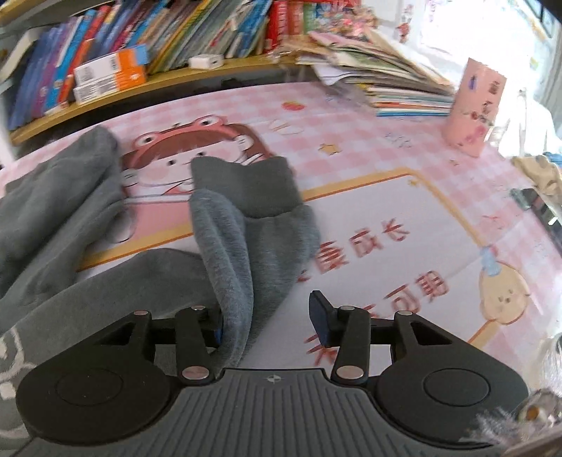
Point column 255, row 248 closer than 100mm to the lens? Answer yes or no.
no

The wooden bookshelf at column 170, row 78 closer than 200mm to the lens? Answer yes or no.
no

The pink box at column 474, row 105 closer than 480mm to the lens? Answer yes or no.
yes

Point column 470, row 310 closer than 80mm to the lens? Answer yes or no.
no

